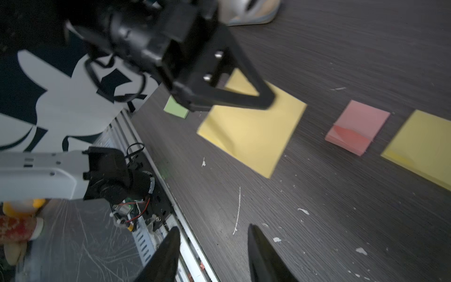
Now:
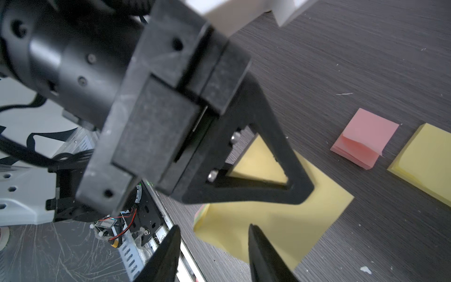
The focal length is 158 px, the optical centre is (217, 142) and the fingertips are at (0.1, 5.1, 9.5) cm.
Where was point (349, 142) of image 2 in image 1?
[342, 130]
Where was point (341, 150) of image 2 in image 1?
[335, 138]
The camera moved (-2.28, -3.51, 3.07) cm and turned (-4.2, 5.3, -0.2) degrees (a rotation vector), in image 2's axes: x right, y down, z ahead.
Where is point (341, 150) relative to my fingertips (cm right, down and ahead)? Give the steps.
Match in image 1: (335, 138)
Lens distortion: small
With the camera's turn undone = (335, 138) rotated by (4.2, -5.3, 0.2) degrees = (314, 127)
Shift in x = 314 - 341 = -27 px
Pixels from centre = 314 - 217 = 97 px
Depth = (focal length × move right - pixels from centre × move ahead) / shift = (158 × (-2.28) - 97 × 3.07) / (-27) = (-360.24 - 297.79) / (-27) = -658.03 / (-27) = 24.4 cm
Right of the camera ≈ 19.3 cm
Down from the camera ≈ 1.1 cm
From the fingertips = (right, down, depth) - fingertips = (19.3, 1.1, 24.4) - (0.1, 5.1, 9.5) = (19.2, -4.0, 14.9) cm
Between the fingers? no
